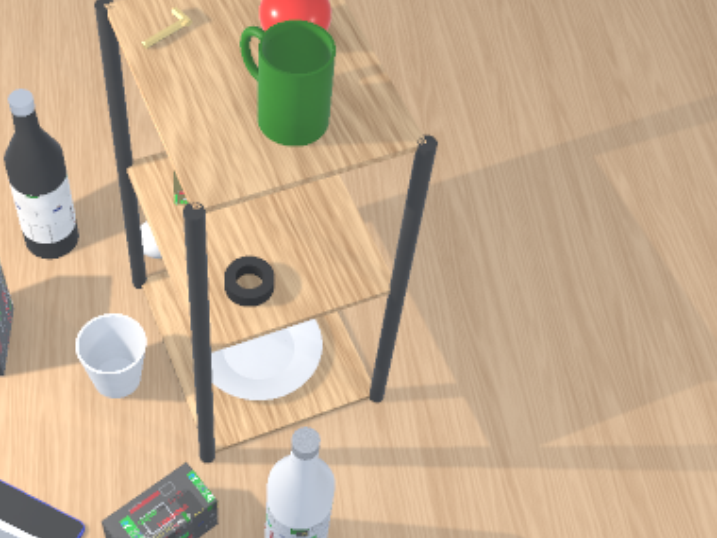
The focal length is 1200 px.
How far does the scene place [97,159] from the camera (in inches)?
71.03

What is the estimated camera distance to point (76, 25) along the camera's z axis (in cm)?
195.2

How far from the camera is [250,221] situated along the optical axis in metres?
1.429

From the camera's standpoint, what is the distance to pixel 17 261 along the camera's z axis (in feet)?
5.557

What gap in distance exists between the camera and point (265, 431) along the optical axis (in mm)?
1571
